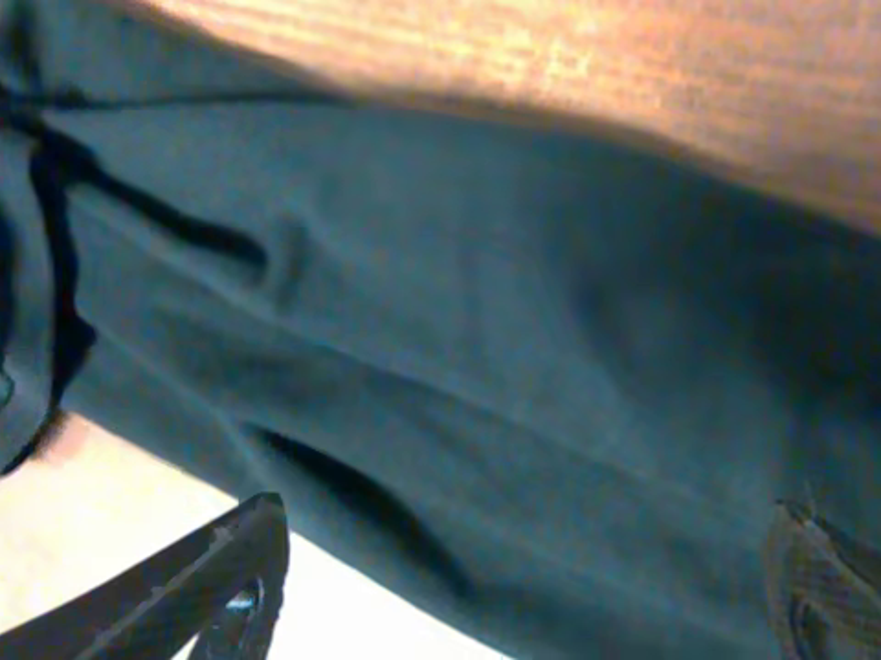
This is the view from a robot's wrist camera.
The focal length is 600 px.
How far from the tips of my gripper is the black garment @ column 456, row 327?
Answer:
100 millimetres.
